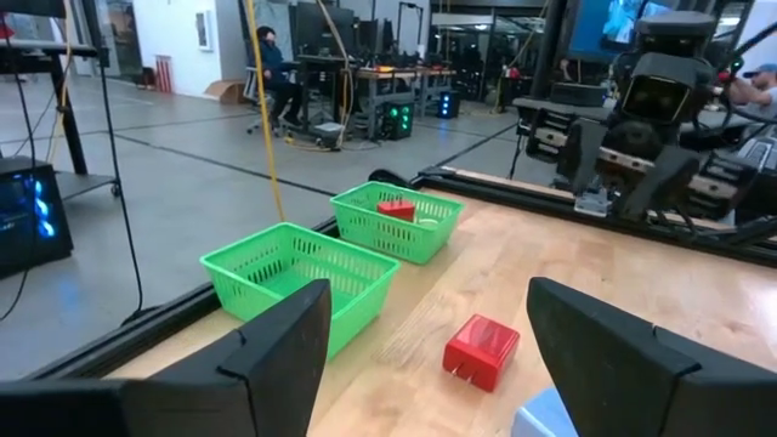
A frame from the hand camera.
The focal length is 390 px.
> the red charger block at pixel <481, 346>, width
(Unit: centimeters) Leave out the unit.
4
> I want to know how far the pale blue block at pixel <549, 413> is from the red charger block at pixel <481, 346>. (Unit: centimeters) Leave out the unit.
7
> Tell me the distance from the viewpoint to the pale blue block at pixel <549, 413>. (Unit: centimeters) Leave out the unit.
25
> Tell me how far into the scene the red charger block at pixel <481, 346> sits, measured from the camera. (Unit: centimeters) Leave out the unit.
31
